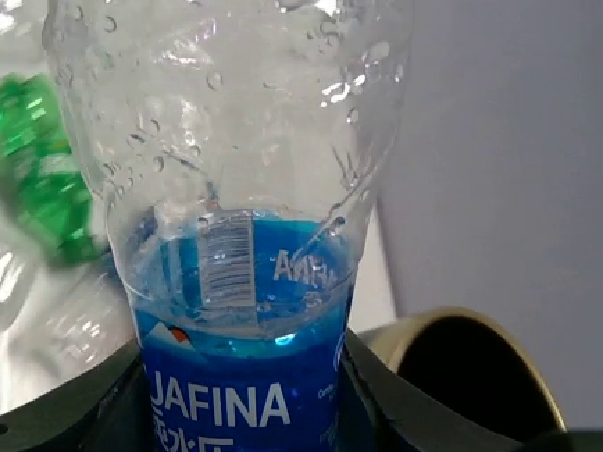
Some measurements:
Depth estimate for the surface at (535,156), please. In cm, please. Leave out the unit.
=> 65.6
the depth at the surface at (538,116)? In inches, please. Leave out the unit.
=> 26.1
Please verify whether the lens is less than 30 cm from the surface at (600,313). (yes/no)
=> no
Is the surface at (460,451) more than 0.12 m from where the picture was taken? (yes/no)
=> no
